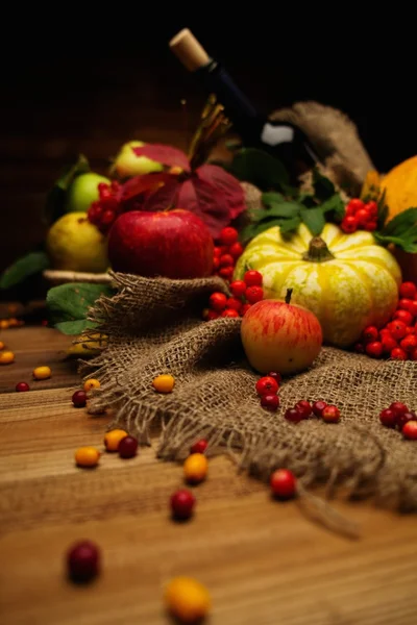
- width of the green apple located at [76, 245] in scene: 57 mm.
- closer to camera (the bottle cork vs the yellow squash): The yellow squash.
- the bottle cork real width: 22 mm.
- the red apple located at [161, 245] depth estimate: 567 mm.
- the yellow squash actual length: 115 mm.
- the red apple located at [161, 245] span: 75 mm.
